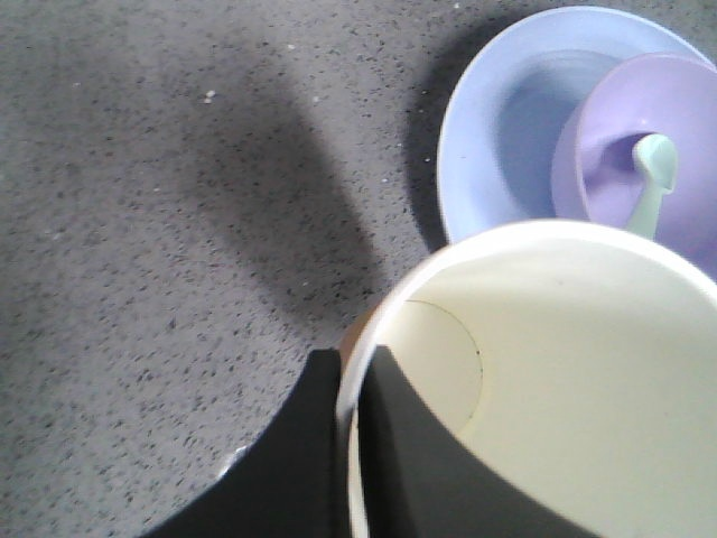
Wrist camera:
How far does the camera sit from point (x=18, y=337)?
I'd say 25.2 centimeters.

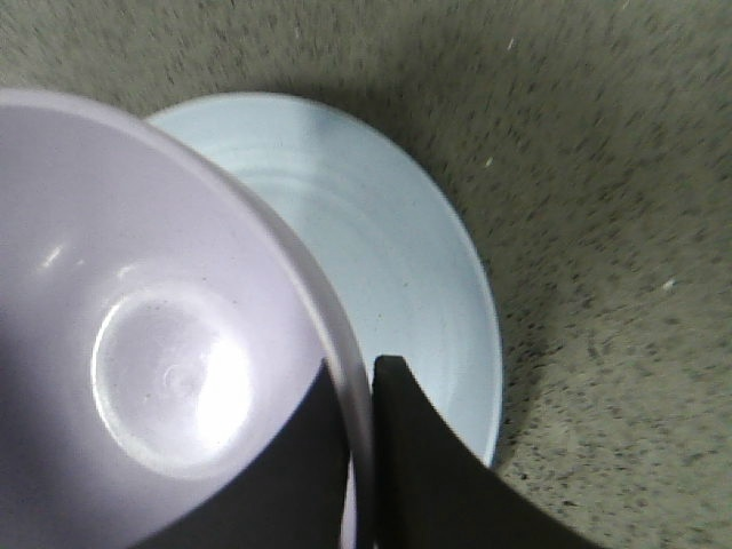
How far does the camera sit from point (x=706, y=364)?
I'd say 19.9 centimeters.

